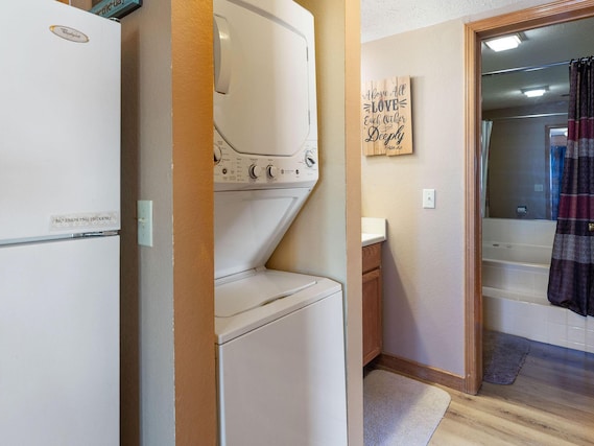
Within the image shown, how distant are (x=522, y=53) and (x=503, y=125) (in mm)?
1542

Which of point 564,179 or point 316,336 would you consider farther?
point 564,179

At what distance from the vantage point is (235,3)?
1.12m

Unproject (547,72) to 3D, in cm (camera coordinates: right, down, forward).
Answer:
(228, -137, 352)

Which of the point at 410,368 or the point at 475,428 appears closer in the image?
the point at 475,428

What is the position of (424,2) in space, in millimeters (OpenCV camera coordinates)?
(690, -1194, 2085)

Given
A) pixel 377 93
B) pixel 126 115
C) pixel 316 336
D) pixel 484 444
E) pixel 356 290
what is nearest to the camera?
pixel 126 115

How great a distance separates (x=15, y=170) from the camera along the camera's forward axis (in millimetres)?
725

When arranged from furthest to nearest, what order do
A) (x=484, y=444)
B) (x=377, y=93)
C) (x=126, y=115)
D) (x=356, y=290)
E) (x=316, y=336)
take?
1. (x=377, y=93)
2. (x=484, y=444)
3. (x=356, y=290)
4. (x=316, y=336)
5. (x=126, y=115)

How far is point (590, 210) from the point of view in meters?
2.86

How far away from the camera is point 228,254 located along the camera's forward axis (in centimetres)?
141

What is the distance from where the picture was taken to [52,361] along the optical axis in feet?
2.56

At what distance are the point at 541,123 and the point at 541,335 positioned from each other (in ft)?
8.04

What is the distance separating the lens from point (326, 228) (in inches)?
60.4

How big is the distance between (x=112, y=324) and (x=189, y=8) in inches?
29.4

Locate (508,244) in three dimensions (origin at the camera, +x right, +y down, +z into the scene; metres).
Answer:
(2.30, 0.24, 4.19)

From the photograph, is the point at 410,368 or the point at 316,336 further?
the point at 410,368

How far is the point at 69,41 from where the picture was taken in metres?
0.80

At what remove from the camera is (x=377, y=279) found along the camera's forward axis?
255 centimetres

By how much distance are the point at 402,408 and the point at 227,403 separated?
1.58 metres

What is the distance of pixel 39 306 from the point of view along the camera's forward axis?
76 cm

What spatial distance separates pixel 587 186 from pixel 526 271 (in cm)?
91

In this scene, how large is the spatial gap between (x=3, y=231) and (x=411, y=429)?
2.03m
